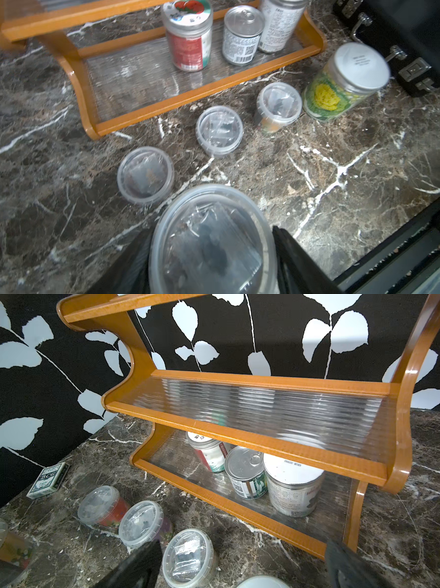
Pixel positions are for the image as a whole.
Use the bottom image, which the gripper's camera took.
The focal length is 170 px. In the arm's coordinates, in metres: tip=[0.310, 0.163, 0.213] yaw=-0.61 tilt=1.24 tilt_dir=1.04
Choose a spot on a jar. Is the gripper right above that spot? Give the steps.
Jar: pixel (260, 587)
Spot straight below the gripper: (262, 582)
Offset right in the image ~ -0.002 m
Offset up in the image ~ -0.004 m
Image right, in the arm's axes = (cos(yaw), sin(yaw)) = (cos(-0.61), sin(-0.61)) = (0.820, -0.573)
Image up, in the arm's axes = (-sin(yaw), cos(yaw)) = (0.573, 0.820)
Move = offset right * image right + offset up * image up = -0.002 * (0.820, -0.573) + (-0.004) * (0.573, 0.820) = (-0.004, -0.002) m
New position = tip + move = (0.310, 0.163) + (-0.004, -0.002) = (0.306, 0.161) m
Distance to move = sqrt((-0.004)**2 + (-0.002)**2) = 0.004 m
Lined up (within 0.02 m)? 0.004 < 0.02, so yes
